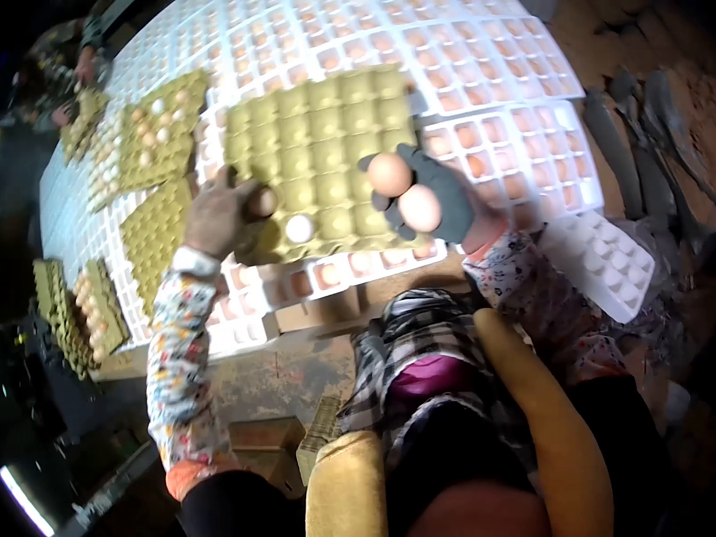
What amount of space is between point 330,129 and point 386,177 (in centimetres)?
20.2

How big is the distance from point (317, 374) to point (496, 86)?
1494 millimetres

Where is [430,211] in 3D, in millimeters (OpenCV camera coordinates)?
(70, -55, 256)

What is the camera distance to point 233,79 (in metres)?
0.47

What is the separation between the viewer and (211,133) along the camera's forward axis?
0.52 meters

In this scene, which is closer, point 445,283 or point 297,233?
point 297,233

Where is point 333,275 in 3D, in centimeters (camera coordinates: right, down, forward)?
(-4.5, 1.4, 51.6)

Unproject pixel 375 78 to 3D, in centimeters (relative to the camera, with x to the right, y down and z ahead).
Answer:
(2.2, -27.3, 32.6)

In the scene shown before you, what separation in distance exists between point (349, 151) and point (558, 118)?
440 mm

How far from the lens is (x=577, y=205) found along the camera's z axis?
0.43 meters

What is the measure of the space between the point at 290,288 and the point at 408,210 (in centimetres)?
33.5

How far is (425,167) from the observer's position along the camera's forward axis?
0.24 m

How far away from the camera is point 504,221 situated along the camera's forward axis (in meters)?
0.25

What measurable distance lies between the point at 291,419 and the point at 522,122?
174.3cm

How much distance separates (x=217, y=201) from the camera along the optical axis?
29.6 centimetres

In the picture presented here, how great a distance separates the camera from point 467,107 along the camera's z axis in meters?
0.42

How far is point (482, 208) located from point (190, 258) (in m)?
0.31

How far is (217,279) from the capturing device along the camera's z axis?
1.743 feet

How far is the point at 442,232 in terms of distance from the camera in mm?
273
